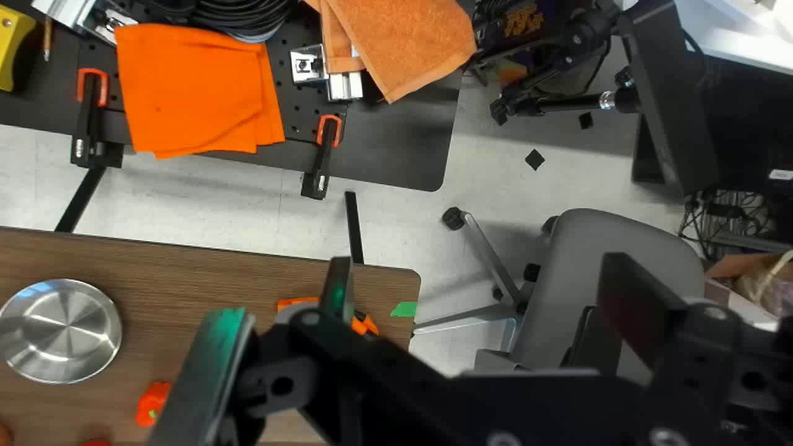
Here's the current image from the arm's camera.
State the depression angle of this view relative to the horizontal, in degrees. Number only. 70
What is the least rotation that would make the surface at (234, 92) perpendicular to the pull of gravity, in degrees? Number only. 13
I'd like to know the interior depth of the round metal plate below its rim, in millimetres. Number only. 19
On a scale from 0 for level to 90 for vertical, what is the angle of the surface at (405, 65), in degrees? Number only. 10
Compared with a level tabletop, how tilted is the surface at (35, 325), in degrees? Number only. 7
